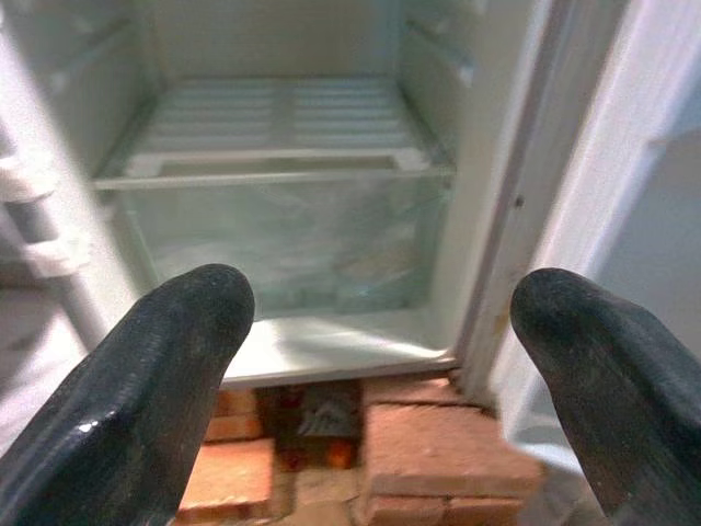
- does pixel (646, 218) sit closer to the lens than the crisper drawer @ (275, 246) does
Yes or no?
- yes
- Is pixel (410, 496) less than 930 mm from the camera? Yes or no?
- yes
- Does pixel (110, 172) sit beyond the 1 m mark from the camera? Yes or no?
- no
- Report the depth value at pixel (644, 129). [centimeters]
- I'd estimate 24.8 cm.
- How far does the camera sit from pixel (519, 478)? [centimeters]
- Estimated at 53.6 cm.
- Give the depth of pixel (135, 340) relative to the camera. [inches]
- I'd say 2.6 in.
